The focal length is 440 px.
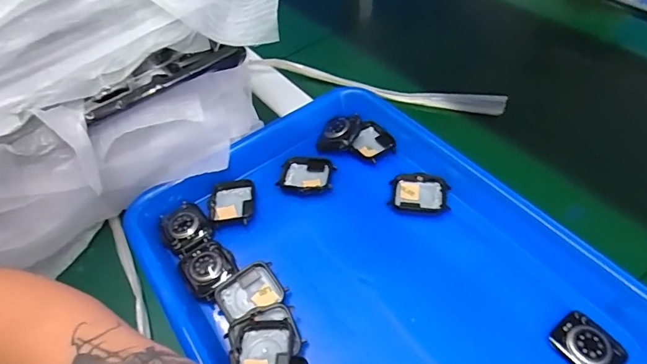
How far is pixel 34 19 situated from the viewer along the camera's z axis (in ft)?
0.869

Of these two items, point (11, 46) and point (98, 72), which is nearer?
point (11, 46)

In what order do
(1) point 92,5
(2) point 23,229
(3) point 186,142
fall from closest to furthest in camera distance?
1. (1) point 92,5
2. (2) point 23,229
3. (3) point 186,142

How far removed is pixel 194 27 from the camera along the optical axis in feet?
1.006

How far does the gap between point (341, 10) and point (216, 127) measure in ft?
2.028

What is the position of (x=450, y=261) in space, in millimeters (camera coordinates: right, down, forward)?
(95, 59, 327)

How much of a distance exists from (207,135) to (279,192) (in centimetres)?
7.9

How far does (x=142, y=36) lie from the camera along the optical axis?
0.967ft

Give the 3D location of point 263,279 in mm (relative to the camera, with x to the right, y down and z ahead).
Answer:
(-44, 72, 323)

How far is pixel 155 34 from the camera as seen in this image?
0.980 feet

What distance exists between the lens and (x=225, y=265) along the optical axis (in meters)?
0.334

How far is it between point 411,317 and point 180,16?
0.262 m

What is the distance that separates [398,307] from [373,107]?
18.8cm

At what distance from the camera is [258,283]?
1.055ft

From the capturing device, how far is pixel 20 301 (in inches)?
9.38

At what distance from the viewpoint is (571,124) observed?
0.855 m

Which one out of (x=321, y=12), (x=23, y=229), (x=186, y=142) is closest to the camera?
(x=23, y=229)

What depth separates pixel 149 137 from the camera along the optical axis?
1.163 ft

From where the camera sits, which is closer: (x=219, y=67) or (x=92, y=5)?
(x=92, y=5)

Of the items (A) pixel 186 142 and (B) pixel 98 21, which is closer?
(B) pixel 98 21

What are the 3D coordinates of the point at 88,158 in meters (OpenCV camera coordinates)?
(-0.158, -0.016, 0.296)

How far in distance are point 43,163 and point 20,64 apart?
0.065 m

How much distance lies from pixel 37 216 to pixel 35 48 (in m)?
0.118
